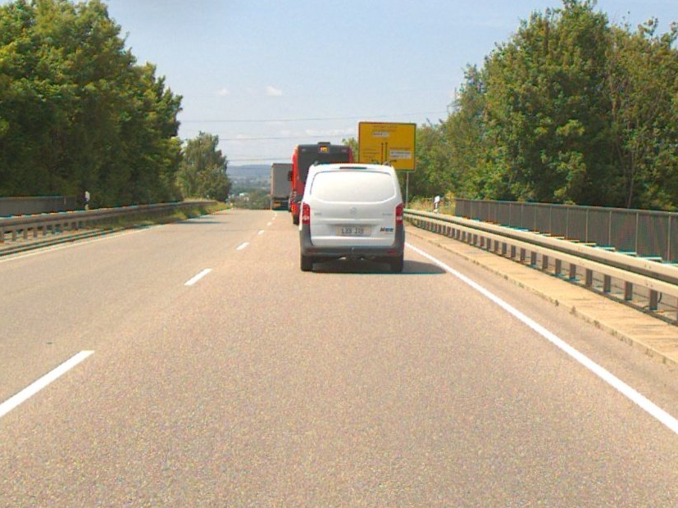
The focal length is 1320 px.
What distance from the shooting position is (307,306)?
1704 centimetres

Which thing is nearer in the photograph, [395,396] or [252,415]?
[252,415]

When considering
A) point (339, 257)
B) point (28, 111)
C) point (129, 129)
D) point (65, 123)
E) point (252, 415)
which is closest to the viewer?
point (252, 415)

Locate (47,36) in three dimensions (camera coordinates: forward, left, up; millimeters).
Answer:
(56542, 12391, 8821)

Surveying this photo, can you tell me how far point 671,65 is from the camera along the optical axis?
5389cm

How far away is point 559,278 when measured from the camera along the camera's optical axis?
21.0 metres

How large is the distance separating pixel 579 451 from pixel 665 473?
2.16ft

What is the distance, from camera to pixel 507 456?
24.7ft

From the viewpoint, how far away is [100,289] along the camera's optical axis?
19.8 meters

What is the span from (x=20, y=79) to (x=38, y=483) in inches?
1757

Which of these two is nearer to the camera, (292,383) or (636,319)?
(292,383)

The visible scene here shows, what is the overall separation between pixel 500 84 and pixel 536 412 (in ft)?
147

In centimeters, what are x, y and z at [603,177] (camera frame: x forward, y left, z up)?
(5115, -1032, 285)

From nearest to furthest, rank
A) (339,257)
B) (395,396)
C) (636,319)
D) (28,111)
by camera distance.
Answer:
1. (395,396)
2. (636,319)
3. (339,257)
4. (28,111)

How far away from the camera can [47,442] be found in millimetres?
7981

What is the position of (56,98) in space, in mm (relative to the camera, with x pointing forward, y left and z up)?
(48789, 10349, 5438)

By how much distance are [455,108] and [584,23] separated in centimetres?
1400

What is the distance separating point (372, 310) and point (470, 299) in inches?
77.6

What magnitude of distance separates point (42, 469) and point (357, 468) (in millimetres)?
1717

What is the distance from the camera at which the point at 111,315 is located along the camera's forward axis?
15712 mm

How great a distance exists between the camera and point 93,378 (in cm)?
1056

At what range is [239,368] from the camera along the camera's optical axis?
11.2m

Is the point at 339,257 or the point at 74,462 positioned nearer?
the point at 74,462
